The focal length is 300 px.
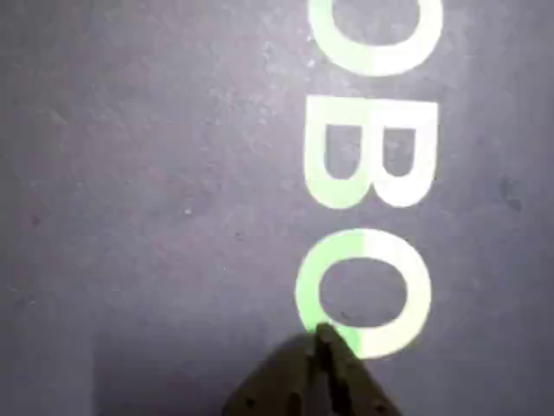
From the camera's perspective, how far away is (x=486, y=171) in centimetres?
9.1

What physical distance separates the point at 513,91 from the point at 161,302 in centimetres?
12.4

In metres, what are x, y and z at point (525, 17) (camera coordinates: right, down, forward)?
(0.080, -0.062, 0.093)

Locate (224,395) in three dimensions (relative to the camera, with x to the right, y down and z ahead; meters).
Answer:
(-0.015, 0.053, 0.087)

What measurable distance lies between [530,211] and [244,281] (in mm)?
90

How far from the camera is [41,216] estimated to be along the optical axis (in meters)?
0.085

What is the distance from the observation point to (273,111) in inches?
3.47

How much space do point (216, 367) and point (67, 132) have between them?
0.079 m

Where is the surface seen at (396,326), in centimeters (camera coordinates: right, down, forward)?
(3.6, 3.4, 9.0)

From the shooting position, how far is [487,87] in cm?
9.2

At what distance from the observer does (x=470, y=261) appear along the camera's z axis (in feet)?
0.298

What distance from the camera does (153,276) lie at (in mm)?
86

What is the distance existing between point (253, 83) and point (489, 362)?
110 millimetres

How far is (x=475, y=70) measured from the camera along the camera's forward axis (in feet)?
0.300

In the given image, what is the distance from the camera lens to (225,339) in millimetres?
87

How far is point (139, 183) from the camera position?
8.6 centimetres

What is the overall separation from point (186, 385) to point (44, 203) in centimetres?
6.5

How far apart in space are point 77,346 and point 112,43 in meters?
0.087
